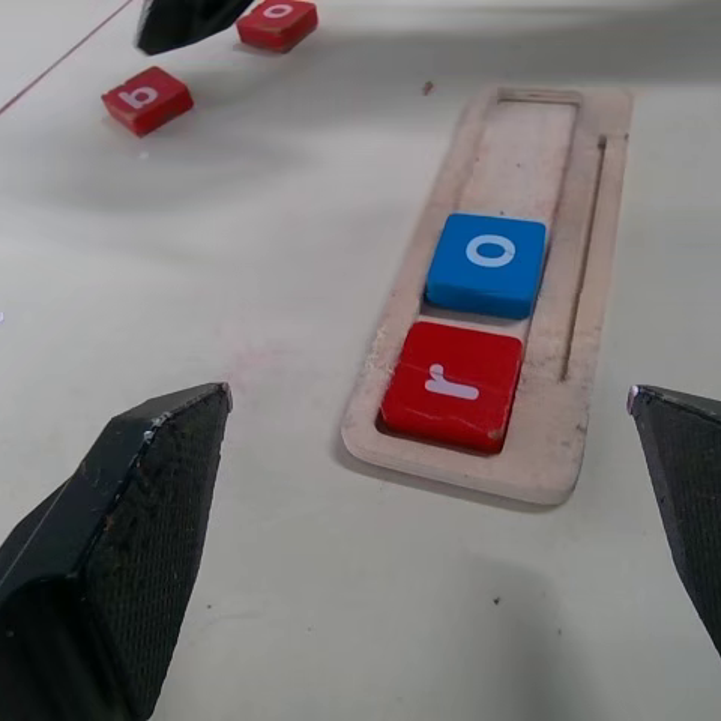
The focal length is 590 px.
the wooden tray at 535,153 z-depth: 8 inches.
